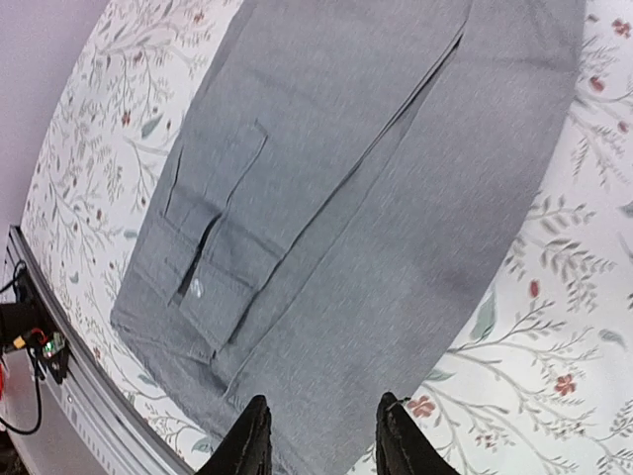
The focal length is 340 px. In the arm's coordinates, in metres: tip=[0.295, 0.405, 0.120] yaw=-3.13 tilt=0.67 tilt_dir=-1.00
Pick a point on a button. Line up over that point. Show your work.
Button: at (196, 287)
Going straight down, the gripper lands at: (389, 342)
Gap right in the picture ≈ -0.134 m
Gap up in the picture ≈ 0.033 m
Picture right, in the arm's axes = (cos(yaw), sin(yaw)) = (cos(-3.13), sin(-3.13)) = (-1.000, -0.012)
Picture up, in the arm's axes = (-sin(yaw), cos(yaw)) = (0.012, -1.000)
Move = gap right × picture right + gap up × picture up = -0.134 × (-1.000, -0.012) + 0.033 × (0.012, -1.000) = (0.134, -0.031) m
New position = tip + move = (0.295, 0.405) + (0.134, -0.031) = (0.429, 0.374) m
Length of the move = √(0.134² + (-0.031)²) = 0.138 m
Lined up already (within 0.02 m)? 0.138 ≥ 0.02, so no
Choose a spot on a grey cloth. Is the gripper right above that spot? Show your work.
Grey cloth: at (357, 162)
Going straight down, the gripper lands at: (389, 342)
Gap right in the picture ≈ -0.015 m
Gap up in the picture ≈ 0.107 m
Picture right, in the arm's axes = (cos(yaw), sin(yaw)) = (cos(-3.13), sin(-3.13)) = (-1.000, -0.012)
Picture up, in the arm's axes = (-sin(yaw), cos(yaw)) = (0.012, -1.000)
Move = gap right × picture right + gap up × picture up = -0.015 × (-1.000, -0.012) + 0.107 × (0.012, -1.000) = (0.016, -0.107) m
New position = tip + move = (0.295, 0.405) + (0.016, -0.107) = (0.311, 0.298) m
Length of the move = √(0.016² + (-0.107)²) = 0.108 m
Lined up (within 0.02 m)? 0.108 ≥ 0.02, so no
